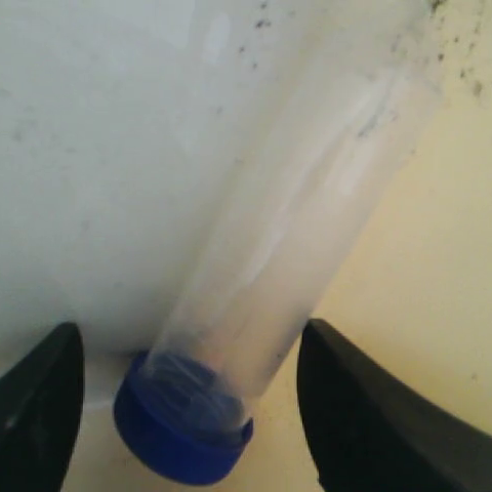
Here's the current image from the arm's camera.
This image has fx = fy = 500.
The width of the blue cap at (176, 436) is 0.03 m.
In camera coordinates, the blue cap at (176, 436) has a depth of 0.11 m.
